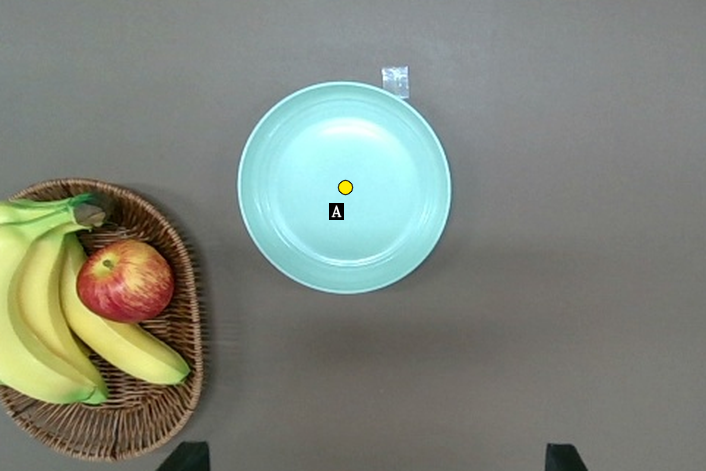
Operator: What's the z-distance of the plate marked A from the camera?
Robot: The camera is 54.9 cm from the plate marked A.
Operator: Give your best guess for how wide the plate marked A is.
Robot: Somewhere near 19.9 cm.
